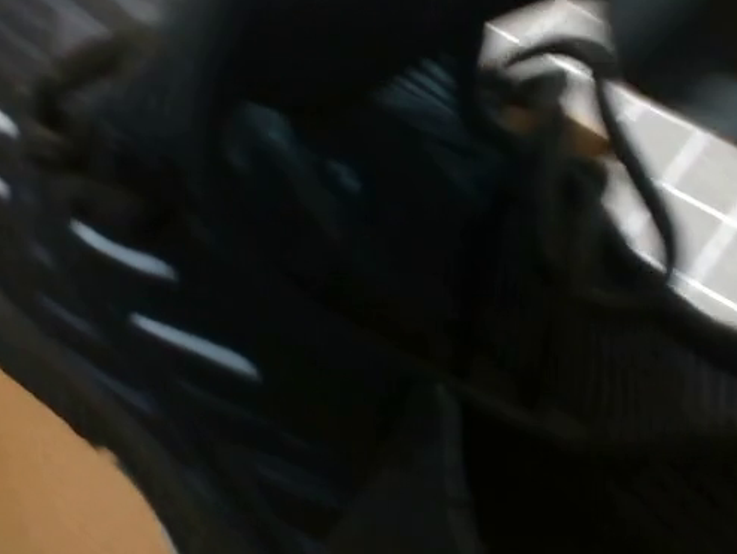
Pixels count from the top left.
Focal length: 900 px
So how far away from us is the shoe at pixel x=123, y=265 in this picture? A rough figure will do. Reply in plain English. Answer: The camera is 150 mm from the shoe at pixel x=123, y=265.
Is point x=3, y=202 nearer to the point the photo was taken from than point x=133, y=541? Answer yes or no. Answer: Yes.
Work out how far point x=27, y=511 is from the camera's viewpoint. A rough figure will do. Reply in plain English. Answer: About 380 mm.
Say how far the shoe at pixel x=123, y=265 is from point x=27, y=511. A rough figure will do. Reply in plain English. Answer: About 270 mm apart.
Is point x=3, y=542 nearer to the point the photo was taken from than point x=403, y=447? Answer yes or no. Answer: No.
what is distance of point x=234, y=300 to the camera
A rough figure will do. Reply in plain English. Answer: Roughly 141 mm.
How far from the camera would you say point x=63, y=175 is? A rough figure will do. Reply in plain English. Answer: It's roughly 156 mm from the lens.
